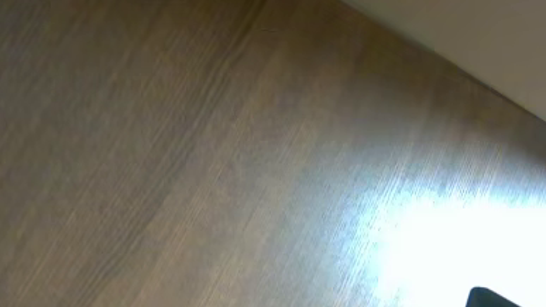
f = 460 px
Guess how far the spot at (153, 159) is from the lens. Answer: 40.6 cm
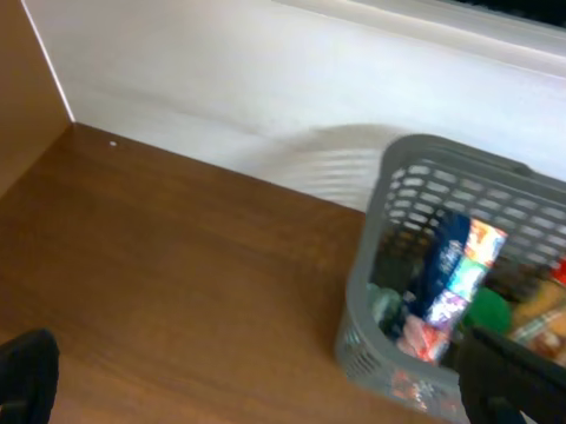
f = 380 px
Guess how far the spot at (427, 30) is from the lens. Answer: 46.1 cm
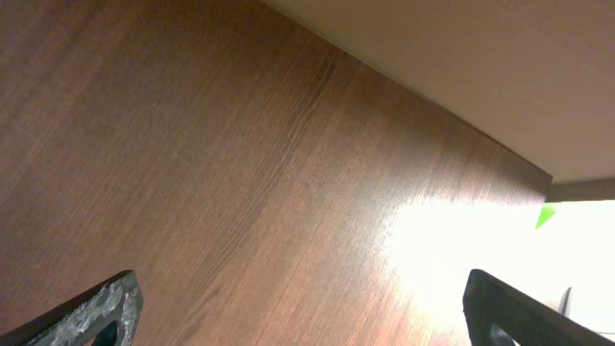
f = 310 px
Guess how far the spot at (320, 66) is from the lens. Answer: 45.1 cm
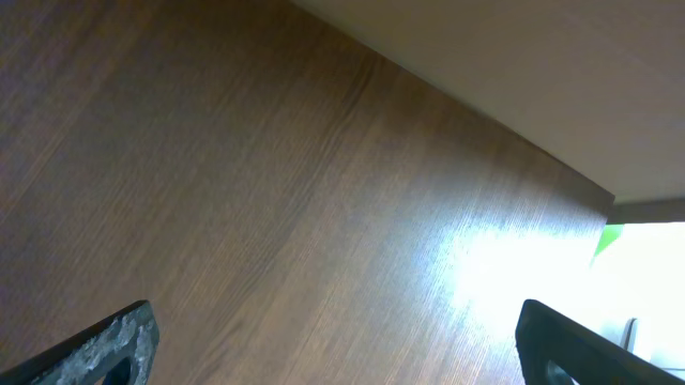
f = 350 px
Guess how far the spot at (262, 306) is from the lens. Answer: 39.6 cm
